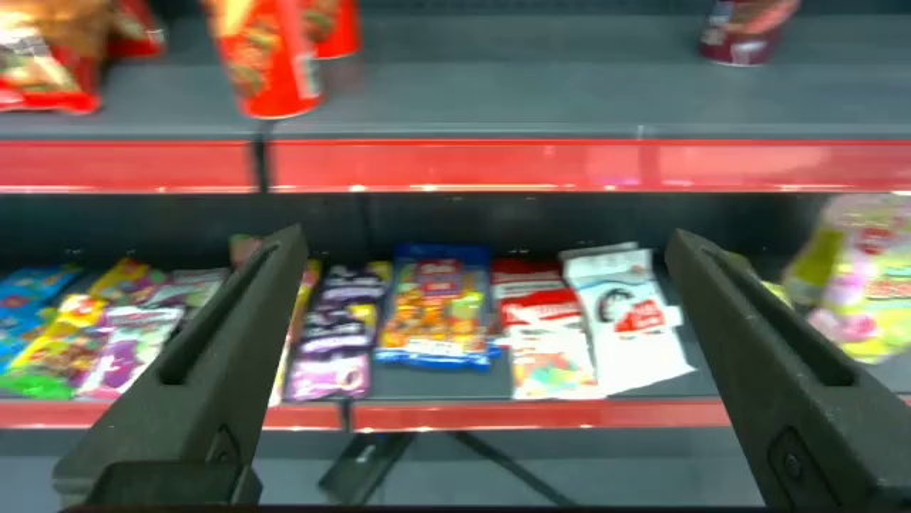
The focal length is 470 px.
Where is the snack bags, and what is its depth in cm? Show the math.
Pixel: (434, 305)
Opposite edges: (388, 301), (490, 311)
Apparent span = √((490 − 388)² + (311 − 301)²) = 102 px
True span ≈ 16.0 cm
Distance = focal length × true span ÷ apparent span = 470 × 16.0 ÷ 102 = 73.7 cm
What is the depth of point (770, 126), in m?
0.37
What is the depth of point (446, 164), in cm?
36.4
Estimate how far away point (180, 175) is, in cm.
37.1
